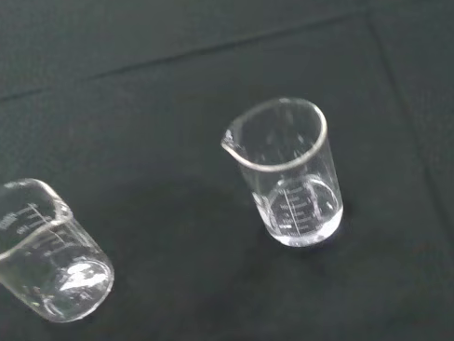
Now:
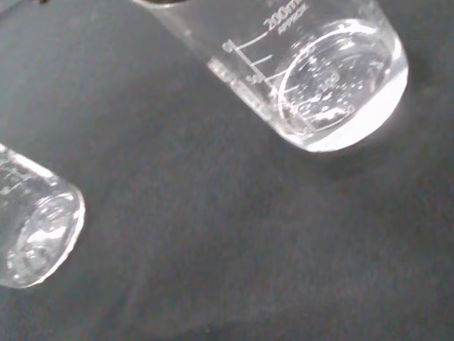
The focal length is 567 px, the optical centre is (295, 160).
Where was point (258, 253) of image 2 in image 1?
[258, 300]
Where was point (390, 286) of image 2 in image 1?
[338, 316]
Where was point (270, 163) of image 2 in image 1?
[260, 249]
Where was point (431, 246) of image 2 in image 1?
[358, 297]
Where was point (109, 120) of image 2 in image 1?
[123, 209]
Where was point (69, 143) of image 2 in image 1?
[86, 221]
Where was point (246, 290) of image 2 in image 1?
[252, 319]
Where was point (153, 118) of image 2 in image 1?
[164, 213]
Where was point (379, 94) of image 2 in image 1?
[331, 220]
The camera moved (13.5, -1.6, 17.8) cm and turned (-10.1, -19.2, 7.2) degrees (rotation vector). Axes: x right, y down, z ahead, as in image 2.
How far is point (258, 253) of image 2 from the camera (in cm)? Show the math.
Same point in image 1: (258, 300)
Lens distortion: small
Without the rotation = (258, 300) rotated by (10.1, 19.2, -7.2) degrees = (462, 191)
Disparity in x = 462 − 258 = 204 px
Pixels from centre = 462 − 295 = 167 px
Depth = (focal length × move right − pixels from centre × move ahead) / disparity = (567 × 13.5 − 167 × 17.8) / 204 = (7654.5 − 2972.6) / 204 = 4681.9 / 204 = 23.0 cm
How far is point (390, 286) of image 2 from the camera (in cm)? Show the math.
Same point in image 1: (338, 316)
Lens distortion: small
Without the rotation = (338, 316) rotated by (10.1, 19.2, -7.2) degrees = (552, 202)
Disparity in x = 552 − 390 = 162 px
Pixels from centre = 552 − 295 = 257 px
Depth = (focal length × move right − pixels from centre × move ahead) / disparity = (567 × 13.5 − 257 × 17.8) / 162 = (7654.5 − 4574.6) / 162 = 3079.9 / 162 = 19.0 cm
